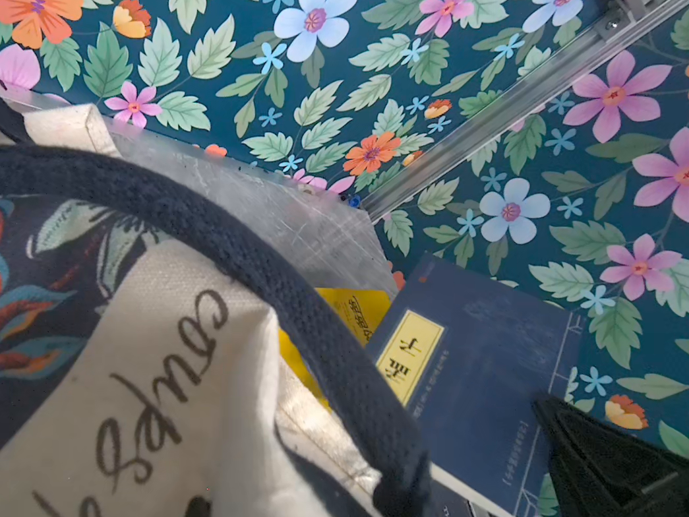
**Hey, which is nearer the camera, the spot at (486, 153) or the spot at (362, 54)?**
The spot at (362, 54) is closest.

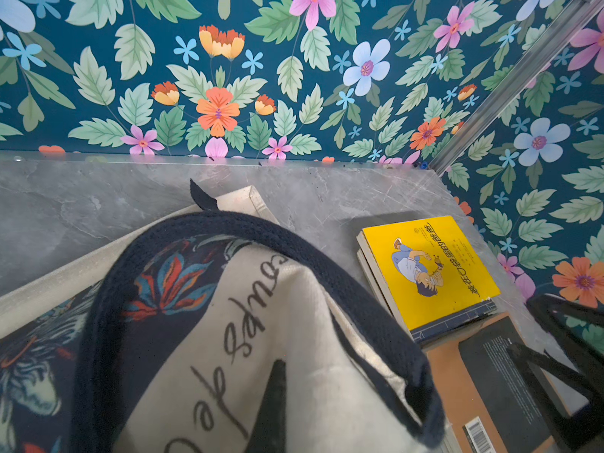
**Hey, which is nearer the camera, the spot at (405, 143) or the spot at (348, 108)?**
The spot at (348, 108) is closest.

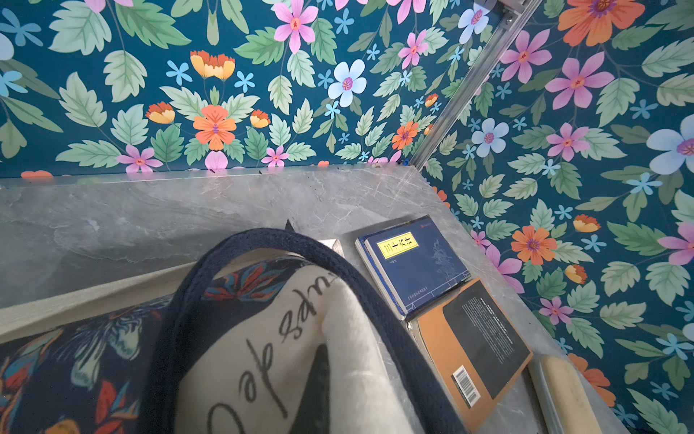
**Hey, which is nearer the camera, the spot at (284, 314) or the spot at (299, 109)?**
The spot at (284, 314) is closest.

